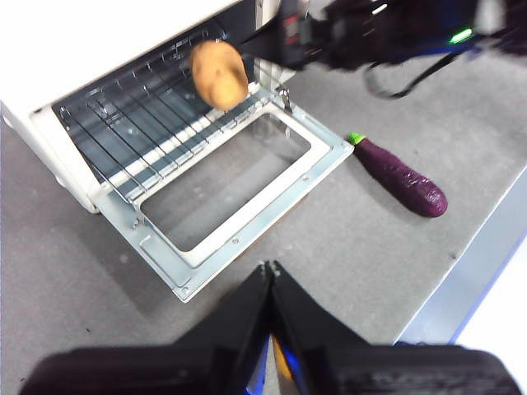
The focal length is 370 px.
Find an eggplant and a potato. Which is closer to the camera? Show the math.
Eggplant: at (414, 189), depth ≈ 48.5 cm
Potato: at (216, 63), depth ≈ 41.5 cm
Compare the depths: 41.5 < 48.5
Closer: potato
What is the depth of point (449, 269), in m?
0.47
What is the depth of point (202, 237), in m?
0.47
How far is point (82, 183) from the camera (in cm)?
40.2
